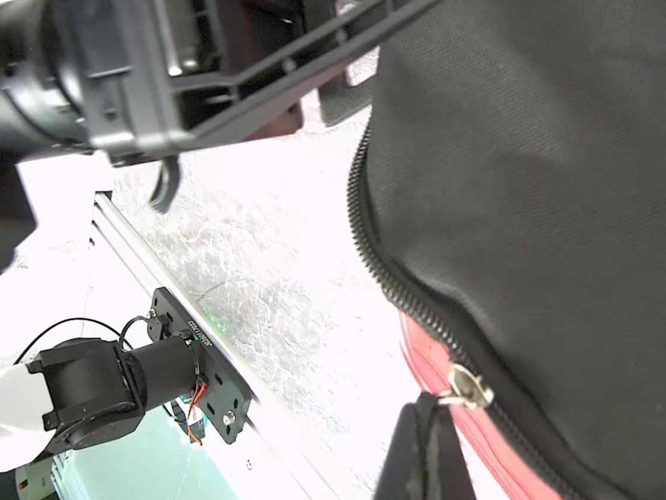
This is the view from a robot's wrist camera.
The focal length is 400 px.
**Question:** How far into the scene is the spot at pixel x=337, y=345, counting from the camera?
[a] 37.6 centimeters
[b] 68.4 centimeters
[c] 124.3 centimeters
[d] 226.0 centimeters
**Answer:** a

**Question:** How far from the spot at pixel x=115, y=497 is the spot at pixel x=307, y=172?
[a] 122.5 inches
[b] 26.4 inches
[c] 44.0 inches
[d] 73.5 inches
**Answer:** b

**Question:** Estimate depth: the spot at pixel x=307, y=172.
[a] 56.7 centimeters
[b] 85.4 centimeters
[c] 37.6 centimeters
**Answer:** c

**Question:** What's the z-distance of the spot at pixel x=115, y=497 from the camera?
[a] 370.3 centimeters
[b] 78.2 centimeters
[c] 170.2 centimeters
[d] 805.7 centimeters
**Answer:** b

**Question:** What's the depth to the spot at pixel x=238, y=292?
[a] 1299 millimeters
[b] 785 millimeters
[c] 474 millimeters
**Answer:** c

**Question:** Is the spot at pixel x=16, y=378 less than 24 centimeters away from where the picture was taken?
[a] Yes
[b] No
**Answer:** b

